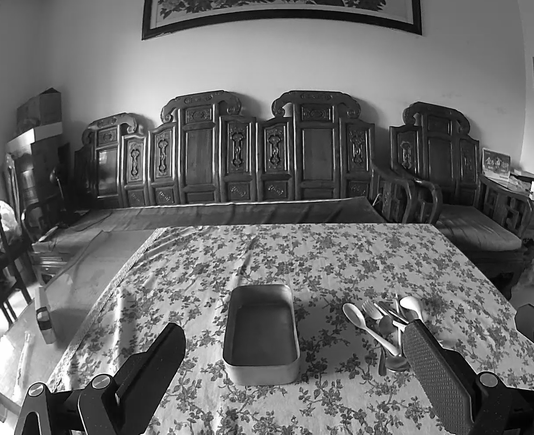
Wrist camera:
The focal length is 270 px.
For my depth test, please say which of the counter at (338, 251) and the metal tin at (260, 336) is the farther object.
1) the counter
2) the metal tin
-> 1
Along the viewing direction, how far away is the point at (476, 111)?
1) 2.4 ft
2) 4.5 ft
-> 2
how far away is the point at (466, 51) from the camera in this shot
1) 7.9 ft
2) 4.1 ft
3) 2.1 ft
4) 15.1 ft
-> 2
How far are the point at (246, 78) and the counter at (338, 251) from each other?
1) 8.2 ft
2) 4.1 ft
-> 2
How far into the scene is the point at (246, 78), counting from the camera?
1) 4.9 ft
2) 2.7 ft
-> 1
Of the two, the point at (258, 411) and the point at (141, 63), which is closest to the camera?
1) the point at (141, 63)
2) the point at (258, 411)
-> 2
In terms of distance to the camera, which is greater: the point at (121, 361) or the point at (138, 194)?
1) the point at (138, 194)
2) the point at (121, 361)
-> 1
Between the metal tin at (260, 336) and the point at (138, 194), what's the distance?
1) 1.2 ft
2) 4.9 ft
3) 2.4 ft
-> 2
